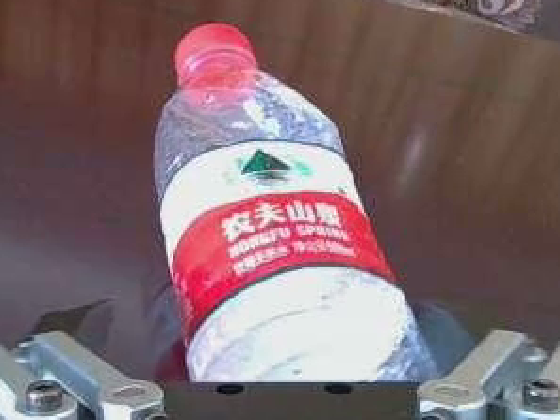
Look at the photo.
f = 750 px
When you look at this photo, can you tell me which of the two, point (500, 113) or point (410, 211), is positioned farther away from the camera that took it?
point (500, 113)
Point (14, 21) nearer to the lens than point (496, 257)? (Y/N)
N
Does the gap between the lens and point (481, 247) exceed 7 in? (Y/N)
Y
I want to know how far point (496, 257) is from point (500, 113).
4.0 in
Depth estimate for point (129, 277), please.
10.0 in
